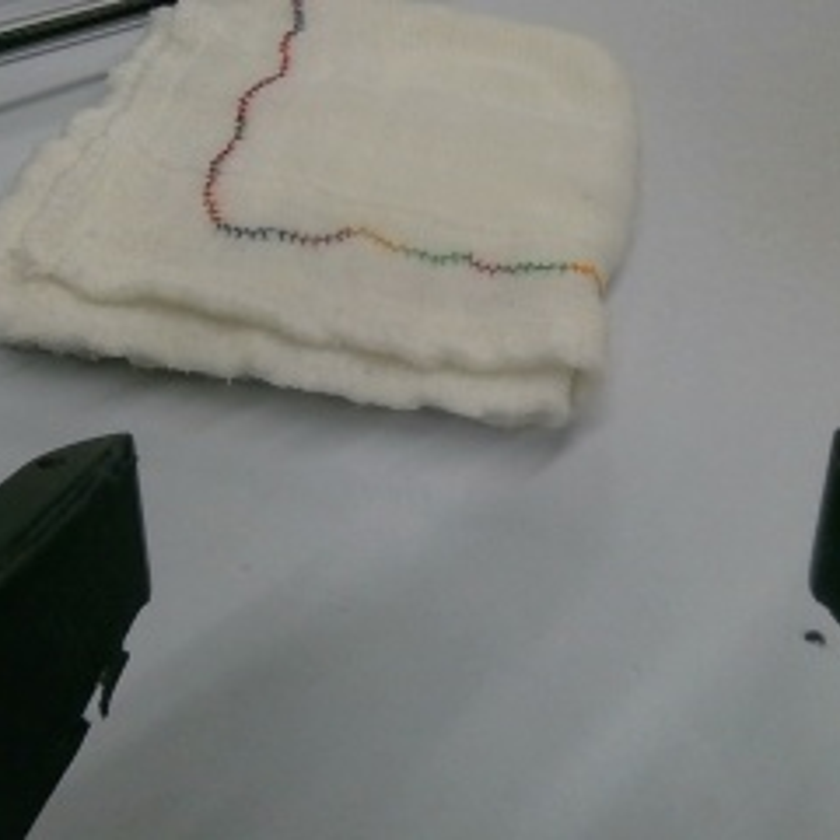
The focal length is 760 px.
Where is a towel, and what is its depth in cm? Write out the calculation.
Pixel: (323, 218)
Opposite edges: (48, 145), (625, 241)
Size in the image = sqrt((625 - 48)**2 + (241 - 145)**2) = 585 px
True size ~ 13.6 cm
Distance = focal length * true size / size in the image = 760 * 13.6 / 585 = 17.7 cm
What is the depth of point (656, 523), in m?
0.149
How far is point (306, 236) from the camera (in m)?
0.163
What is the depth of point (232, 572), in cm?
13.1
